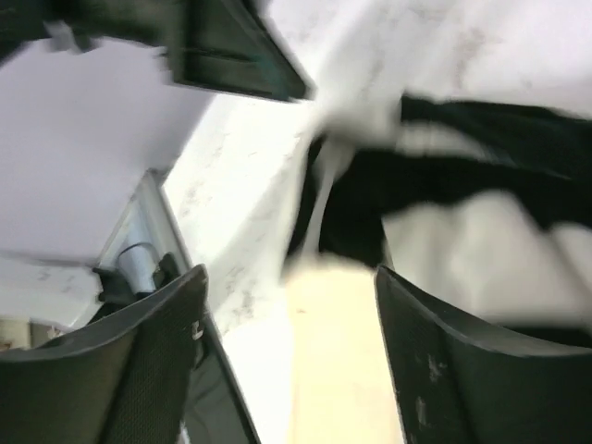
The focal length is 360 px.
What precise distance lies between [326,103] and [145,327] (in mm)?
381

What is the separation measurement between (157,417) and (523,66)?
1.133 ft

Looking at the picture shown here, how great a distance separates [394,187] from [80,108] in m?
0.547

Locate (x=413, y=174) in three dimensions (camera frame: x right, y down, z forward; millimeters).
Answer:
(107, -44, 324)

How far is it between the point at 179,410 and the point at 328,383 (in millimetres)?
291

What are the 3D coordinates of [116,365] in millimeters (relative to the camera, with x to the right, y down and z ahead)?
(-37, 30, 74)

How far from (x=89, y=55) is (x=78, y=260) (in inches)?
19.29

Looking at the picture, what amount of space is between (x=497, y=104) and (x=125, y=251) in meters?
0.691

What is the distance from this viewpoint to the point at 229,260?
50.6cm

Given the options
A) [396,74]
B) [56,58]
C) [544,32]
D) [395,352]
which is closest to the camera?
[395,352]

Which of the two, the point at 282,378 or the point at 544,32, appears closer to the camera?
the point at 544,32

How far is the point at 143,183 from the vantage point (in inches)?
27.88

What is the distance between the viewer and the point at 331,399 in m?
0.370

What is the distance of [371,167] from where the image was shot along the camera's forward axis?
36.3 centimetres

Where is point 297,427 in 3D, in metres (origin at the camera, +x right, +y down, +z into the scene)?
(0.003, 0.225, 0.395)

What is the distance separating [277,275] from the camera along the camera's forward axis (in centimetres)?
44.2

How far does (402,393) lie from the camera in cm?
11.5

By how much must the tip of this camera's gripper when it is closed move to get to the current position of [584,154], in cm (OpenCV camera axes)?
(19.2, -6.5, 8.6)

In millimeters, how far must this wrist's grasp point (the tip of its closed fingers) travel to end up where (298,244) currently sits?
276

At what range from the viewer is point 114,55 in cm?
56.7

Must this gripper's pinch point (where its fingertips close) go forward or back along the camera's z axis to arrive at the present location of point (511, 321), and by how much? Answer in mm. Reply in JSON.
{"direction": "forward", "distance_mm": 69}

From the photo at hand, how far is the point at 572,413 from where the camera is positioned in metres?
0.049

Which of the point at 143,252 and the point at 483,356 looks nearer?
the point at 483,356

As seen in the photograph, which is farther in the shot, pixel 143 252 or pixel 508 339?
pixel 143 252

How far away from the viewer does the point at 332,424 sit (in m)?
0.366

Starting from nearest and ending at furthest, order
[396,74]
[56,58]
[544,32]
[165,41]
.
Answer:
1. [165,41]
2. [544,32]
3. [396,74]
4. [56,58]

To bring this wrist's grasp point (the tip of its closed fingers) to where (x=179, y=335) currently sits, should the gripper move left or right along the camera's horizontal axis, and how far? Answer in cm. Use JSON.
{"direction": "left", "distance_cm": 3.4}
